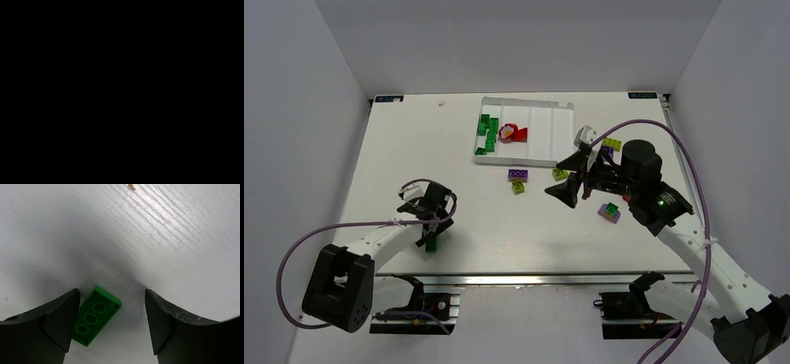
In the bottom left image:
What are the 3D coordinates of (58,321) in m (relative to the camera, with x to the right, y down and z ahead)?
(-0.039, 0.030, 0.096)

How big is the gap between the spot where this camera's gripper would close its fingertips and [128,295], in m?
0.017

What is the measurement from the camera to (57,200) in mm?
121

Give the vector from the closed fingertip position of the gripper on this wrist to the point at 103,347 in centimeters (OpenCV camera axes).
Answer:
(-1.1, 7.0, 2.6)

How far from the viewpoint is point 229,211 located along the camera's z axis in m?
0.125

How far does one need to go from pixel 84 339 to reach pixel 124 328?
0.045 metres

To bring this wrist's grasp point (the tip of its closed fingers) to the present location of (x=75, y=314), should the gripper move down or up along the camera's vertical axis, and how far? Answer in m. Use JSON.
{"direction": "down", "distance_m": 0.018}

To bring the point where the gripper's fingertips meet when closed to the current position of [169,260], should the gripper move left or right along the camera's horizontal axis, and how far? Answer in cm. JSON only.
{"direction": "right", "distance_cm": 5.5}

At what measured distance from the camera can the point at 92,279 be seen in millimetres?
145

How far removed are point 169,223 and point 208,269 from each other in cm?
6.0

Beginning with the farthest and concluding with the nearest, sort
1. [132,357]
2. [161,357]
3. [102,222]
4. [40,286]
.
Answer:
1. [132,357]
2. [40,286]
3. [102,222]
4. [161,357]

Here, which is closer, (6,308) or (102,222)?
(102,222)

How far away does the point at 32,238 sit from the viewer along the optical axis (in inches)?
5.15

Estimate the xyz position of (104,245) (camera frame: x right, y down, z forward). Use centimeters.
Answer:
(-1.2, -2.7, 13.4)

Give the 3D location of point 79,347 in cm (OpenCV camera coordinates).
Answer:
(-4.5, 8.6, 17.5)

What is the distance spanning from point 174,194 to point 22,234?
0.135 metres

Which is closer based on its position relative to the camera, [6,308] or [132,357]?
[6,308]

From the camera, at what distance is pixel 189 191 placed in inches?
4.70

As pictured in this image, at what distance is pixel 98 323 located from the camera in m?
0.152

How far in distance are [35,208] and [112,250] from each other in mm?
74

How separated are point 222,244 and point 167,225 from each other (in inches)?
2.20

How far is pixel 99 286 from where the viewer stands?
147 millimetres

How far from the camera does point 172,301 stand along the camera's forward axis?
0.505 ft

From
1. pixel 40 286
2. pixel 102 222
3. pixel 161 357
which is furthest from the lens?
pixel 40 286

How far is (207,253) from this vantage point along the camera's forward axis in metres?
0.137

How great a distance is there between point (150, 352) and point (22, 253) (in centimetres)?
17.7

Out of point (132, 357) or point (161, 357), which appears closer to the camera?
point (161, 357)
